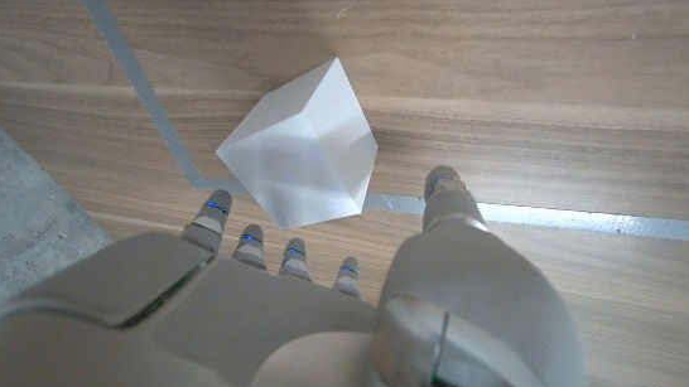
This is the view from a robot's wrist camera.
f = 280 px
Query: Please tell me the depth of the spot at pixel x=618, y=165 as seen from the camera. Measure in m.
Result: about 0.176 meters
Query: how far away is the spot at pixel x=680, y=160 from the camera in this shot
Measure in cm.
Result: about 16.5 centimeters
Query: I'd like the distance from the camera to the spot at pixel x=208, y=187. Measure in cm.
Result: about 29.8 centimeters
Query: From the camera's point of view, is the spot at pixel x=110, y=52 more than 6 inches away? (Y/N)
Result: Y
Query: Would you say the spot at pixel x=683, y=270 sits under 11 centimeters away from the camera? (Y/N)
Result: N
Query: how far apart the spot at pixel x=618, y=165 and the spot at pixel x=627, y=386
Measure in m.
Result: about 0.505 meters
